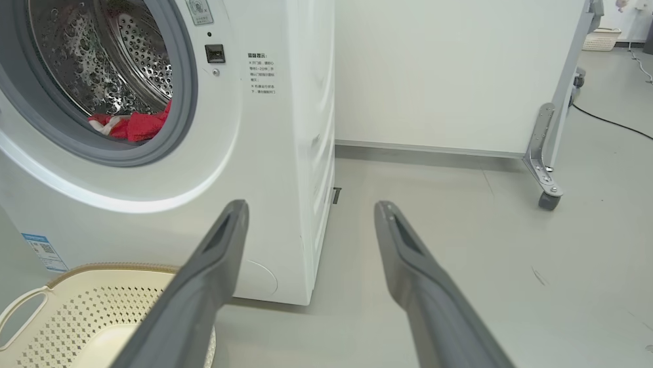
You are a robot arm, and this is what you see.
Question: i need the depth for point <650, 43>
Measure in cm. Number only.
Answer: 232.8

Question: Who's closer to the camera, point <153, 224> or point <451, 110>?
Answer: point <153, 224>

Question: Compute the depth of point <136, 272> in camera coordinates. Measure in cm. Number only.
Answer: 49.6

